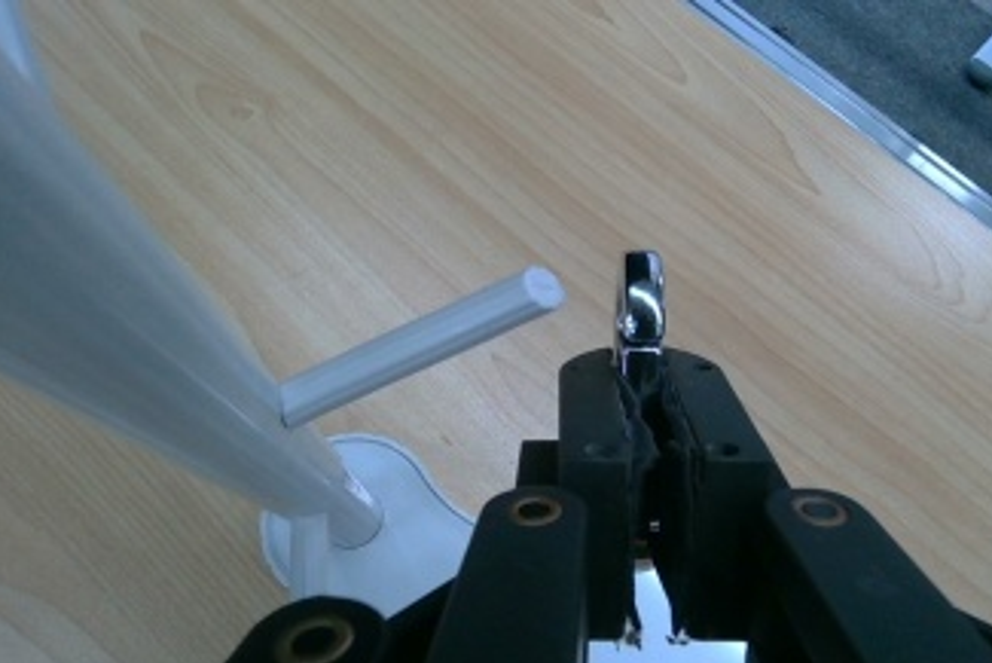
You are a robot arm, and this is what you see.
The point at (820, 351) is 0 millimeters above the tabletop.
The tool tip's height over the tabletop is 145 millimeters.
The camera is 251 millimeters above the tabletop.
